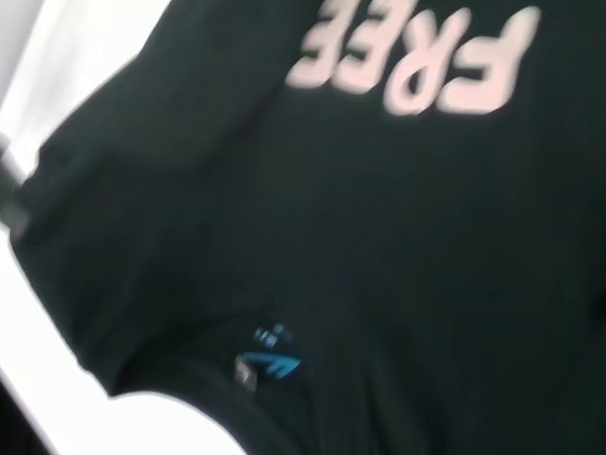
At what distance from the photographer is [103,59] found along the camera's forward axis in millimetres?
627

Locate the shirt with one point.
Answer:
[472, 266]

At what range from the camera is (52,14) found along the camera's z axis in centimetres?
74.3

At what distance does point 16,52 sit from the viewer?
795 millimetres

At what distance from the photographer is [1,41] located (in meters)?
0.784

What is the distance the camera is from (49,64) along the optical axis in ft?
2.331
